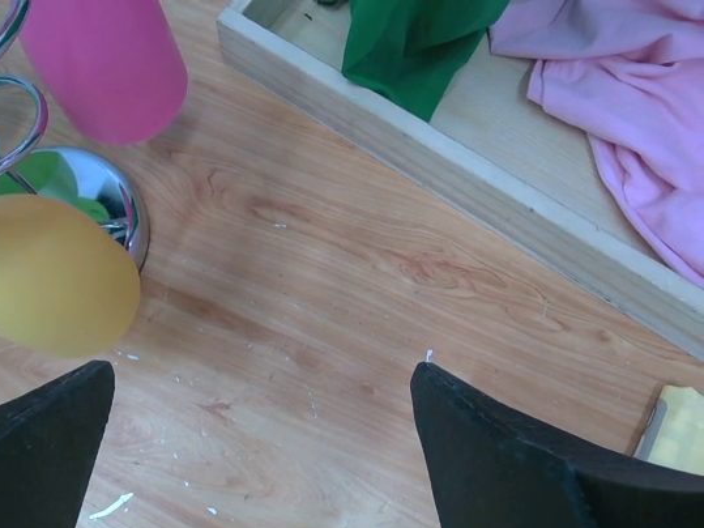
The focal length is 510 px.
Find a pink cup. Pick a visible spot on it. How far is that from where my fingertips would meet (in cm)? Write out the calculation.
Where the fingertips would meet: at (260, 377), depth ≈ 14.9 cm
Pink cup: at (105, 55), depth ≈ 25.4 cm
Forward = object depth - fingertip depth = 25.4 - 14.9 = 10.5 cm
Right of the fingertips ≈ -8.3 cm
Down from the fingertips ≈ -14.8 cm
Total distance = √(forward² + right² + down²) = √(10.5² + (-8.3)² + (-14.8)²) = 20.0 cm
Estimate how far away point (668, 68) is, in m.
0.378
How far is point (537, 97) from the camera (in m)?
0.401
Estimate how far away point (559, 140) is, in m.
0.410
